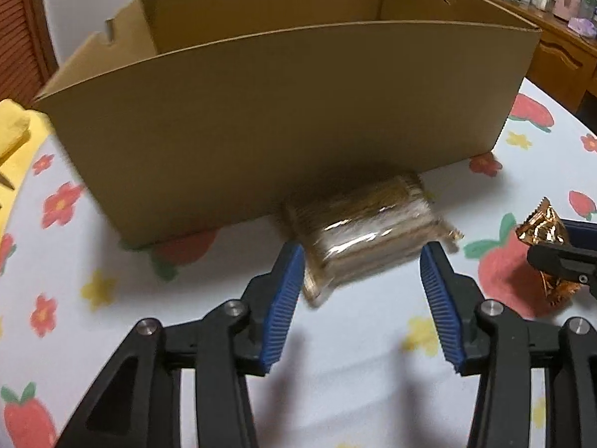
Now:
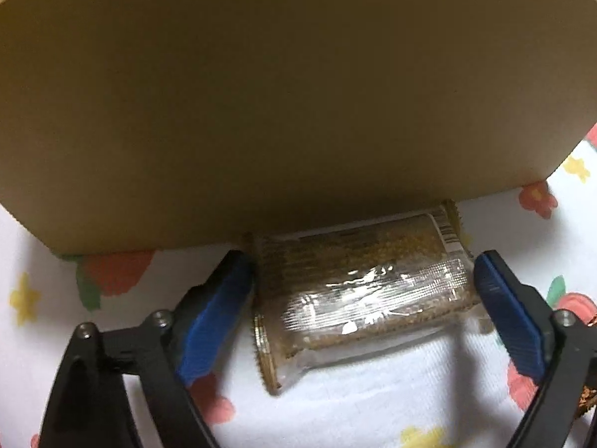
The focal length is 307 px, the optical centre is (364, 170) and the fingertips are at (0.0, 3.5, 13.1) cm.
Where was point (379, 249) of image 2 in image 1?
[369, 196]
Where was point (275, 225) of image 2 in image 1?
[298, 195]
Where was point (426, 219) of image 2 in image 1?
[397, 180]
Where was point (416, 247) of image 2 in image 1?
[393, 193]
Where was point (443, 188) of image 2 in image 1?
[407, 161]
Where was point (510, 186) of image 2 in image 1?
[460, 158]
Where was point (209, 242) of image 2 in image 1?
[256, 217]
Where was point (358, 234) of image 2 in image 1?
[354, 191]
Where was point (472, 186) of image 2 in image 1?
[428, 158]
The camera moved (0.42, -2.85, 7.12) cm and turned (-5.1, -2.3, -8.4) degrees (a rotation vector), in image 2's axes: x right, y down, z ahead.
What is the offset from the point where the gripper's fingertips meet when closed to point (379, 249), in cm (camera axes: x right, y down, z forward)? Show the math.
In image 1: (369, 196)
Lens distortion: small
Corrected for the turn = (369, 196) rotated by (5.1, 2.3, 8.4) degrees = (379, 170)
Parallax in y = 170 - 249 = -79 px
Pixels from centre = 170 - 170 = 0 px
Depth = (focal length · move down - pixels from centre · move ahead) / parallax = (307 · (-2.85) - 0 · 7.12) / (-79) = (-874.95 - 0) / (-79) = -874.95 / (-79) = 11.1 cm
Right of the camera = (x - centre x) · depth / focal length = (379 - 364) · 11.1 / 307 = 0.5 cm
Down from the camera = (y - centre y) · depth / focal length = (249 - 170) · 11.1 / 307 = 2.9 cm
From the fingertips = (right, down, depth) - fingertips = (0.5, 2.9, 11.1) - (0.0, 3.5, 13.1) = (0.5, -0.6, -2.0) cm
Between the fingers? maybe
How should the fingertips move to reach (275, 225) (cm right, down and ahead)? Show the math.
In image 1: (298, 195)
Lens distortion: small
Corrected for the turn = (298, 195) rotated by (5.1, 2.3, 8.4) degrees = (310, 159)
Parallax in y = 159 - 225 = -66 px
Pixels from centre = 159 - 170 = -11 px
Depth = (focal length · move down - pixels from centre · move ahead) / parallax = (307 · (-2.85) - (-11) · 7.12) / (-66) = (-874.95 - (-78.32)) / (-66) = -796.63 / (-66) = 12.1 cm
Right of the camera ≈ -3.7 cm
Down from the camera ≈ 2.3 cm
From the fingertips = (right, down, depth) - fingertips = (-3.7, 2.3, 12.1) - (0.0, 3.5, 13.1) = (-3.7, -1.2, -1.0) cm
Between the fingers? maybe
